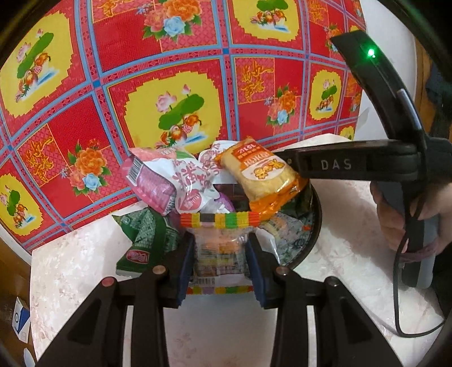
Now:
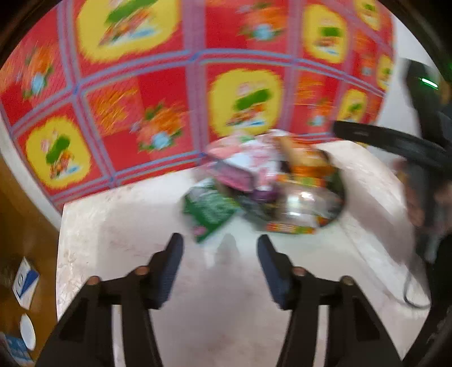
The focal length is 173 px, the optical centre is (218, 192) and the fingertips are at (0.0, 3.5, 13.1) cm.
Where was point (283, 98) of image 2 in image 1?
[222, 99]
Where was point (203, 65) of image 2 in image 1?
[108, 89]
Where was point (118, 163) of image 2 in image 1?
[62, 210]
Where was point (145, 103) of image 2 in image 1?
[64, 148]
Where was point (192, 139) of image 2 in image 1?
[121, 174]
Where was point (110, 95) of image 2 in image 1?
[35, 147]
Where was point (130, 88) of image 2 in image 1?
[47, 137]
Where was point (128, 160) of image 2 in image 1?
[70, 205]
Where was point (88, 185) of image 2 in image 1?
[47, 231]
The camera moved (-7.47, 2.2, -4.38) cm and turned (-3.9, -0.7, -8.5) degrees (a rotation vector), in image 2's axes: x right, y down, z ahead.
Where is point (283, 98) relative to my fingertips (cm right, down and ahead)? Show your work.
Same point in image 1: (222, 99)
Lens distortion: too large to triangulate
Depth by eye ≈ 22.6 cm
Right of the camera ≈ 10.0 cm
Down from the camera ≈ -14.5 cm
Offset = (right, down, depth) - fingertips = (10.0, -14.5, 22.6) - (0.0, 3.5, 13.1) = (10.0, -18.0, 9.5) cm
Between the fingers? no
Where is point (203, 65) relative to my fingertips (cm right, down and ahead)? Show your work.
Same point in image 1: (108, 89)
Lens distortion: too large to triangulate
Depth by eye ≈ 16.2 cm
Right of the camera ≈ -1.8 cm
Down from the camera ≈ -14.9 cm
Offset = (right, down, depth) - fingertips = (-1.8, -14.9, 16.2) - (0.0, 3.5, 13.1) = (-1.8, -18.4, 3.1) cm
Between the fingers? no
